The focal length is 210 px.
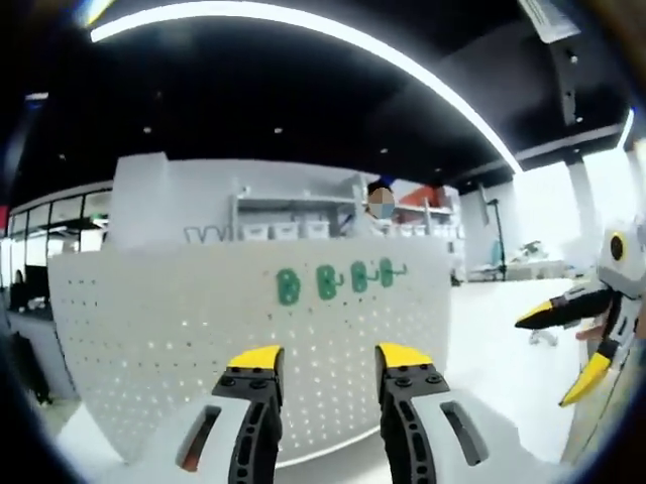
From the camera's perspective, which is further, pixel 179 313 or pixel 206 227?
pixel 206 227

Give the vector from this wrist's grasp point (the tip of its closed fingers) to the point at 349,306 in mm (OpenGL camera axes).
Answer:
(35, -31, -161)

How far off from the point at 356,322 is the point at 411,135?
3.106 meters

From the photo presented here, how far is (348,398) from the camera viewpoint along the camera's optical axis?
0.893 feet

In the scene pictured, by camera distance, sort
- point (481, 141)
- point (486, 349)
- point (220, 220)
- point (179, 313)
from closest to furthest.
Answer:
point (179, 313) < point (486, 349) < point (220, 220) < point (481, 141)

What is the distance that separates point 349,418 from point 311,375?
0.422ft

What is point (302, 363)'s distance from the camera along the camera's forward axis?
0.248 metres

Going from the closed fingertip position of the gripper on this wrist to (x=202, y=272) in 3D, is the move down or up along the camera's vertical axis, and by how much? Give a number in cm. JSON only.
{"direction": "up", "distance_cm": 2.2}

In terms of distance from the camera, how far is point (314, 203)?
2565mm

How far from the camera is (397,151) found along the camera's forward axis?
2985mm

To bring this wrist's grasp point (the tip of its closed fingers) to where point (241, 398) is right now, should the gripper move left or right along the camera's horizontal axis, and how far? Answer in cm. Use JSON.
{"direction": "left", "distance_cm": 2.7}

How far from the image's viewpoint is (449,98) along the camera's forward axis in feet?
5.012

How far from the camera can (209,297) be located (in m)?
0.208

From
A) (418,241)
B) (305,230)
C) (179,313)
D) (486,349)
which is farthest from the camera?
(305,230)

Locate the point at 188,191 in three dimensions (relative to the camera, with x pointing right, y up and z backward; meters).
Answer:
(-1.710, 0.689, -2.211)

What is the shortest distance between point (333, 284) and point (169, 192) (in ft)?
9.019

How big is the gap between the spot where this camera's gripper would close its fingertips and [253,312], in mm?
134

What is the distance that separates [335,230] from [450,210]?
2693 mm

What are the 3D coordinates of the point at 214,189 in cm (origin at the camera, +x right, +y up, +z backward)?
(-140.2, 72.4, -237.9)

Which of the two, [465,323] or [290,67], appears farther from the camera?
[290,67]

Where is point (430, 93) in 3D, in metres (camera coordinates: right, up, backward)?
(1.236, 1.810, -1.828)

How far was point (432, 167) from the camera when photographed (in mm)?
3542

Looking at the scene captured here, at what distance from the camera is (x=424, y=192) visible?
411.9 cm

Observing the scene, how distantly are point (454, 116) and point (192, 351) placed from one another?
339.2cm

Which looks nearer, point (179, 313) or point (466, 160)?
point (179, 313)

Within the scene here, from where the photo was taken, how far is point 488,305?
88.2 cm

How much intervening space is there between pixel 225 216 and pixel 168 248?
249.6cm
